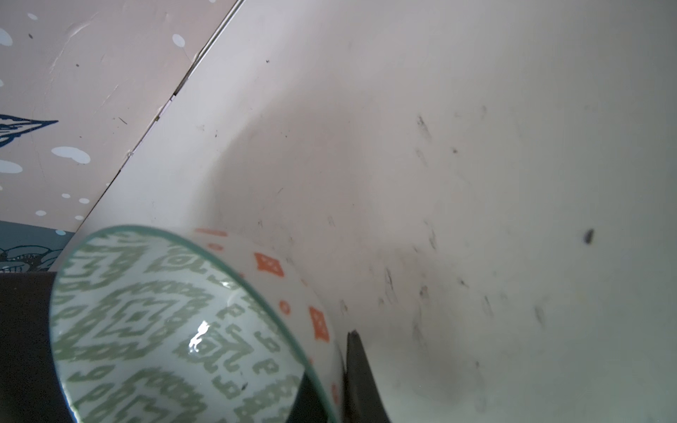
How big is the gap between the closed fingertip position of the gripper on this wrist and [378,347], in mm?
27

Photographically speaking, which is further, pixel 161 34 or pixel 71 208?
pixel 71 208

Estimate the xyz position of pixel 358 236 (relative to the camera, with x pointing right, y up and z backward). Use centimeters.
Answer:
(1.1, -1.4, -12.3)

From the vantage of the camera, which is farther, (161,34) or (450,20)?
(161,34)

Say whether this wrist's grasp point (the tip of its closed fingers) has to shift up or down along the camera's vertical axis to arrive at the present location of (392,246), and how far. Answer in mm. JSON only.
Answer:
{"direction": "up", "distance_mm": 33}

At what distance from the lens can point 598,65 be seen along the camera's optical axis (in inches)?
3.61

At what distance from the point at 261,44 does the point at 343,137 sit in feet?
0.359

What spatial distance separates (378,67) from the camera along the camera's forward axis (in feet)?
0.439

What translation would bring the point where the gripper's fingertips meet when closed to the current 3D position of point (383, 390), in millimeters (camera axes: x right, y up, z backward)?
(22, -26, -12)

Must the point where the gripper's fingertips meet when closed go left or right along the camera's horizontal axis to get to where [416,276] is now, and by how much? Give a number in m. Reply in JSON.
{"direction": "right", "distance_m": 0.037}

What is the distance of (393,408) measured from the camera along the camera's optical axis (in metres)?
0.103

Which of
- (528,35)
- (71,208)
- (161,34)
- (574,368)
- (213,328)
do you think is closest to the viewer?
(574,368)

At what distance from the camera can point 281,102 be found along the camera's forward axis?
162mm

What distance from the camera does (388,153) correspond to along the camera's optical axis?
0.123 m

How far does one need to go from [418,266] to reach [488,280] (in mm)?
28

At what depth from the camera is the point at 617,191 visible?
0.084 metres

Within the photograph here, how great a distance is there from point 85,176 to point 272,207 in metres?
0.286

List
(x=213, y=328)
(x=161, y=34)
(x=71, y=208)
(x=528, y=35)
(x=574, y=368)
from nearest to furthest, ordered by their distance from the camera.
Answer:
1. (x=574, y=368)
2. (x=528, y=35)
3. (x=213, y=328)
4. (x=161, y=34)
5. (x=71, y=208)

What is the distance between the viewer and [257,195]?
0.158 metres

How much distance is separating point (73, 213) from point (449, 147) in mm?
430

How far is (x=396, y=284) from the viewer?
0.111m

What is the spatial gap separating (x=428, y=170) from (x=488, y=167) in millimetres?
24

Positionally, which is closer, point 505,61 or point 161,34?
point 505,61

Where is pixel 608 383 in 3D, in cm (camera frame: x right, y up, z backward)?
(8.9, -5.4, -7.7)

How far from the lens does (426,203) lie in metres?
0.111

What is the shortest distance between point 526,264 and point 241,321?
132 mm

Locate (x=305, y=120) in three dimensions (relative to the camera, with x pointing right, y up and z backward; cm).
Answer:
(-2.0, 5.2, -15.0)
